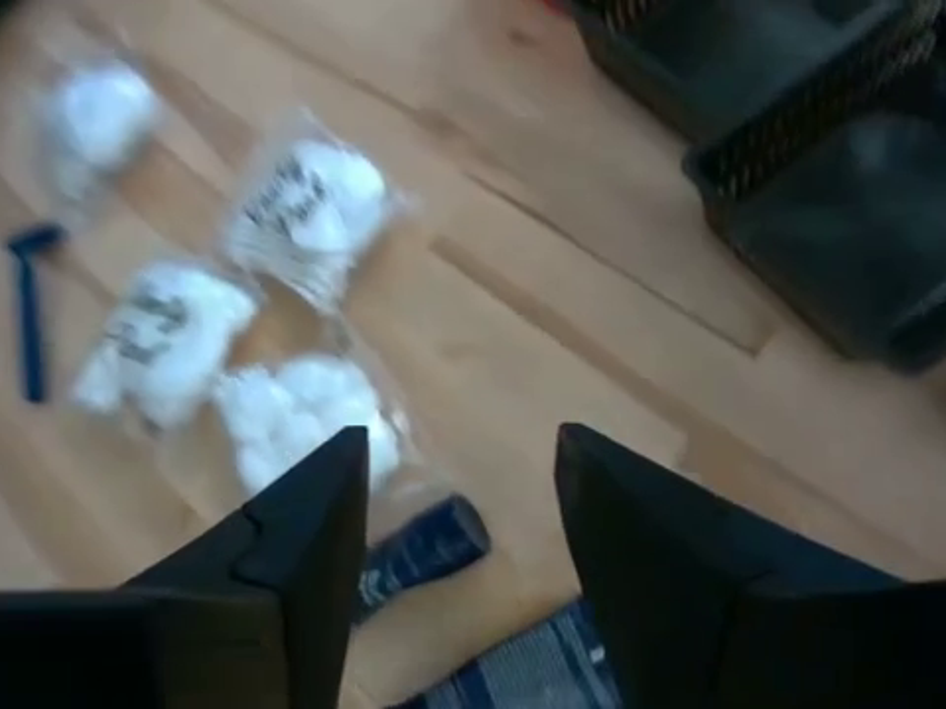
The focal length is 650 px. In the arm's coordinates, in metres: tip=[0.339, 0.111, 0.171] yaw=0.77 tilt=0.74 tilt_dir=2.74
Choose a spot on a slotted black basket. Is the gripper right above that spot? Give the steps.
Slotted black basket: at (897, 286)
Spot straight below the gripper: (584, 520)
Offset right in the image ≈ 0.134 m
Offset up in the image ≈ 0.092 m
Image right, in the arm's axes = (cos(yaw), sin(yaw)) = (cos(0.77), sin(0.77)) = (0.718, 0.696)
Image up, in the arm's axes = (-sin(yaw), cos(yaw)) = (-0.696, 0.718)
Move = offset right · image right + offset up · image up = 0.134 · (0.718, 0.696) + 0.092 · (-0.696, 0.718) = (0.032, 0.159) m
New position = tip + move = (0.339, 0.111) + (0.032, 0.159) = (0.371, 0.270) m
Length of the move = √(0.032² + 0.159²) = 0.162 m
Lined up (within 0.02 m)? 0.162 ≥ 0.02, so no
